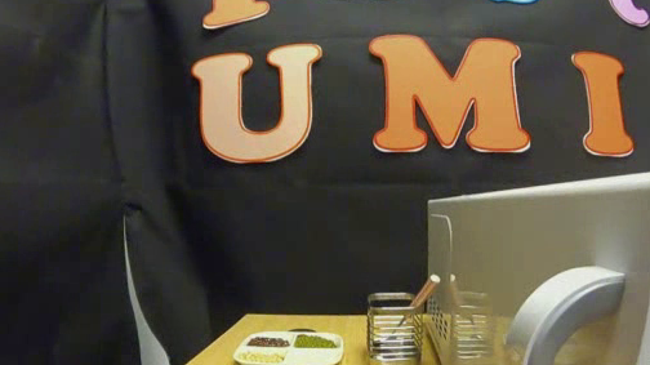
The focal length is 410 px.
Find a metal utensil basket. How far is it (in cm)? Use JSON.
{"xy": [393, 330], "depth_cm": 56.7}
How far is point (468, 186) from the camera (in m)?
0.85
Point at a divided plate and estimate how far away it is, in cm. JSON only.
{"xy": [289, 351], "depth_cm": 60.4}
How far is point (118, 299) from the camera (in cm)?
95.1
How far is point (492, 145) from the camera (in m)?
0.83
